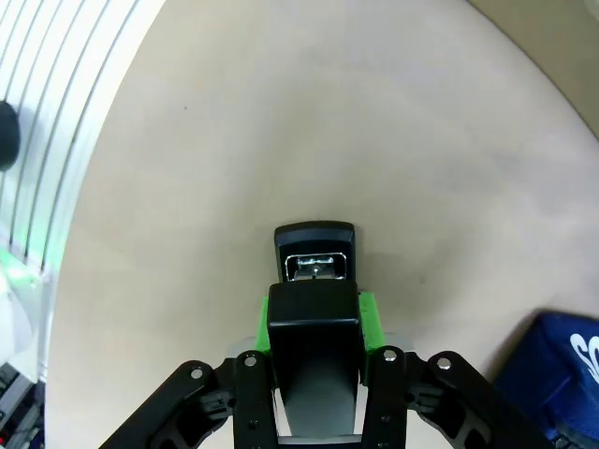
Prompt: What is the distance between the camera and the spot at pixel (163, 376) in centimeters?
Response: ~17.4cm

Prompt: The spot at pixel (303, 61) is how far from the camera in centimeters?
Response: ~11.5cm

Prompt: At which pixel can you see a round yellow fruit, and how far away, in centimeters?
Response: not visible

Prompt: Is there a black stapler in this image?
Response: yep

